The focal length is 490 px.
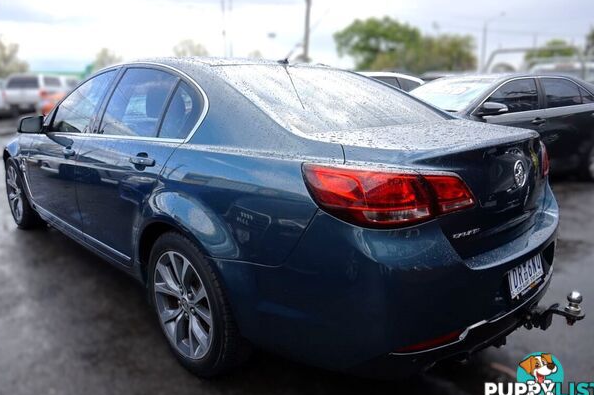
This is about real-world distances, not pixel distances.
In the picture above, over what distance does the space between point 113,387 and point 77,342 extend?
53 cm

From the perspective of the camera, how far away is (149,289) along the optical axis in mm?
2690

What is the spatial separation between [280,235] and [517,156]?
110cm

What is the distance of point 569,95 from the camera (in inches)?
236

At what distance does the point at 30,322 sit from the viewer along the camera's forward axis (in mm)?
2955

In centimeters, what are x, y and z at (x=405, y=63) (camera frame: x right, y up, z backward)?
(1339, 1654, -6090)

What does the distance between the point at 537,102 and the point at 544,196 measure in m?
3.64

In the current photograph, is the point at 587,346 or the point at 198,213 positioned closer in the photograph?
the point at 198,213

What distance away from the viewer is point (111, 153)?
2.82 m

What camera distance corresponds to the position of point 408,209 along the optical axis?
5.81 ft

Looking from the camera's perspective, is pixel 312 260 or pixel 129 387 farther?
pixel 129 387

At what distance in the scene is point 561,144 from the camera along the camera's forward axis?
603cm

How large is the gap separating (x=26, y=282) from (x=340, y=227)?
2806 mm

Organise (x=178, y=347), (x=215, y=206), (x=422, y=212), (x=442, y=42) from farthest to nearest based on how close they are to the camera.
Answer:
(x=442, y=42) > (x=178, y=347) > (x=215, y=206) > (x=422, y=212)

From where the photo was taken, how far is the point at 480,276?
1882 mm

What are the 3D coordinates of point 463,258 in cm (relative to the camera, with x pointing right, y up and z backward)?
(63, -23, -189)

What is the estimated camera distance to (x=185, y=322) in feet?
8.24

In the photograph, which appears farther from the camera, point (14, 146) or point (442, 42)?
point (442, 42)

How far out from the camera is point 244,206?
201 centimetres

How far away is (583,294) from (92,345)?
3156 millimetres

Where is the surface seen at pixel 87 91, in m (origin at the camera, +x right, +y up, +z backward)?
(-1.50, 0.76, -3.51)

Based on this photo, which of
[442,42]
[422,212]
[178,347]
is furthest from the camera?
[442,42]

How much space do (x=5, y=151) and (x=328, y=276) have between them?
424cm
